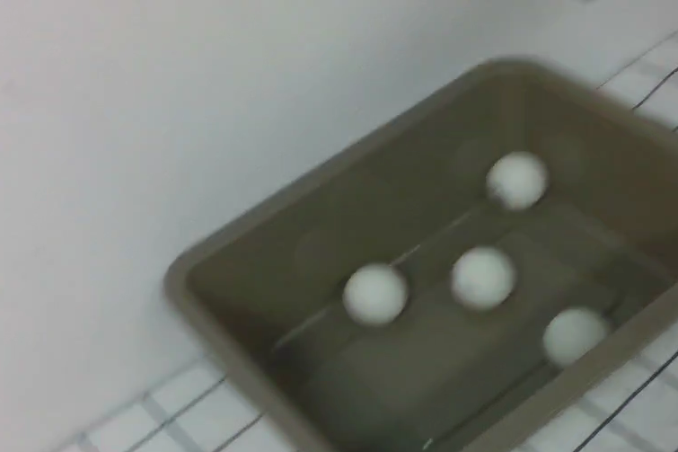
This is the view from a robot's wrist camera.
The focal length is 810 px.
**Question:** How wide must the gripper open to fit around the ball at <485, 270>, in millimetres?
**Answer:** Around 37 mm

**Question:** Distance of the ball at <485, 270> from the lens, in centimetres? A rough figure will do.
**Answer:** Around 46 cm

